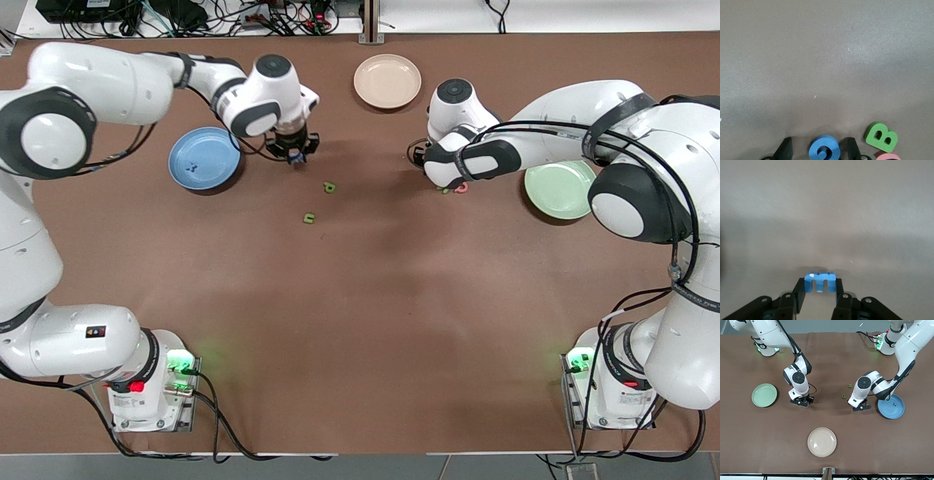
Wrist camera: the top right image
Prompt: Lateral offset, tool tip to the curled blue letter at (825, 151)?
Response: 0.6 cm right

Prompt: Using the camera on my hand, how far up or down is the curled blue letter at (825, 151) from where I point?
Response: 0.2 cm down

